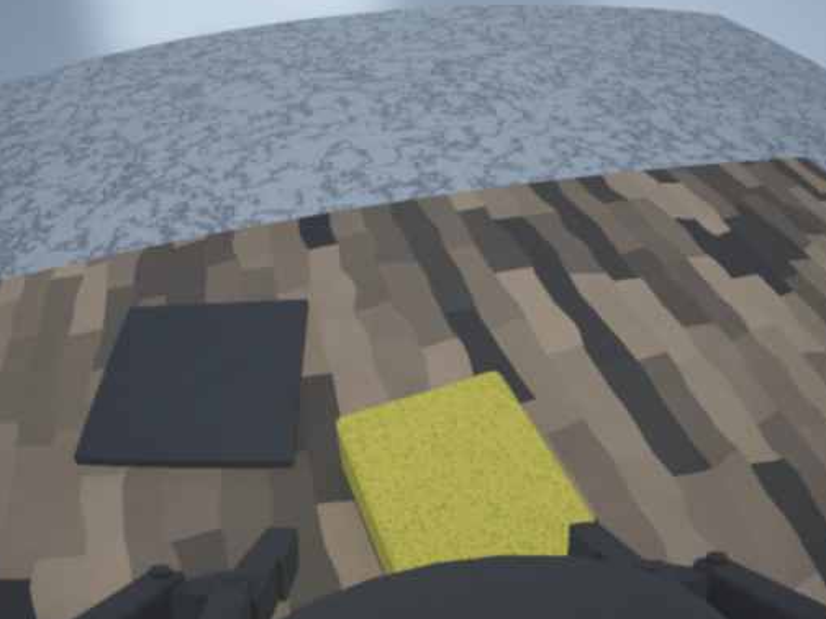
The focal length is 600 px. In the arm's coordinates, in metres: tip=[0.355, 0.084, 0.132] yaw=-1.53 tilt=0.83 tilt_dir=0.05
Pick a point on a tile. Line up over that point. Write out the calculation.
Tile: at (200, 388)
Where the gripper would land, going straight down: (429, 608)
Error right in the picture ≈ -0.104 m
Error up in the picture ≈ 0.120 m
Picture right, in the arm's axes = (cos(yaw), sin(yaw)) = (cos(-1.53), sin(-1.53)) = (0.041, -0.999)
Picture up, in the arm's axes = (-sin(yaw), cos(yaw)) = (0.999, 0.041)
Move = error right × picture right + error up × picture up = -0.104 × (0.041, -0.999) + 0.120 × (0.999, 0.041) = (0.116, 0.109) m
New position = tip + move = (0.355, 0.084) + (0.116, 0.109) = (0.471, 0.193) m
Distance to move = √(0.116² + 0.109²) = 0.159 m
Lined up before the move (within 0.02 m)? 0.159 ≥ 0.02, so no
